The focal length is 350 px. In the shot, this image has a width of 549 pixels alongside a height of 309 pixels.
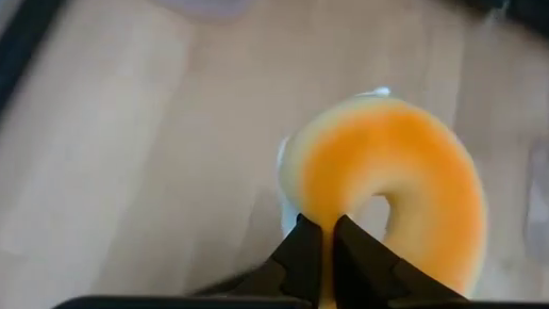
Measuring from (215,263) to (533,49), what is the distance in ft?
1.609

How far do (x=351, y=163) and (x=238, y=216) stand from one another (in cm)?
19.3

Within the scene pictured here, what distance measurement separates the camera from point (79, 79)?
0.926 ft

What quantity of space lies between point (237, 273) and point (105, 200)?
115 millimetres

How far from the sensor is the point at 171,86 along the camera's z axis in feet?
0.988

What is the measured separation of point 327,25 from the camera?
365 mm

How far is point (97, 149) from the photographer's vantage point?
0.271m

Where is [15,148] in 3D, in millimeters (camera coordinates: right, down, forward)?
(-188, -4, 256)

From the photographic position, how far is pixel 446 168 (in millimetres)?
114

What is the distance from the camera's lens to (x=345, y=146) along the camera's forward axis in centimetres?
10.9

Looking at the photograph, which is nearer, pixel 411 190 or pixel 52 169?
pixel 411 190

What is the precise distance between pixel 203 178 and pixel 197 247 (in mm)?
56

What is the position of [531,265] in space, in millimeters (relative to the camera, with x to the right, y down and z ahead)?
(282, 122, 357)

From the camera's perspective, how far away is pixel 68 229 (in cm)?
25.1

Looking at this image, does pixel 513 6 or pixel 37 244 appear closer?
pixel 37 244

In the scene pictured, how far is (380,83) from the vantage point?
364 millimetres

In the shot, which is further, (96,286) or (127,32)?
(127,32)
